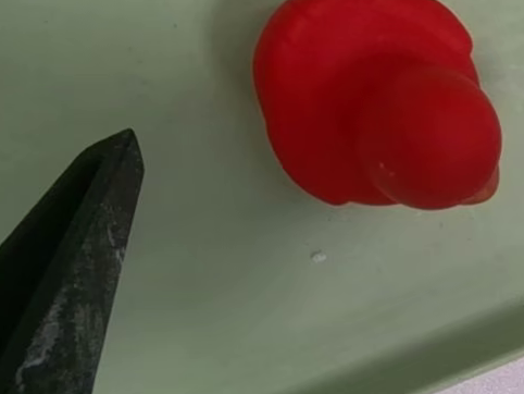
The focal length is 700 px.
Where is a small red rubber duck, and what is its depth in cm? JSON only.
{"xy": [383, 130], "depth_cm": 12.4}
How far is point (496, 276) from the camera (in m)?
0.177
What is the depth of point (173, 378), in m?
0.164
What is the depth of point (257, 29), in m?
0.149
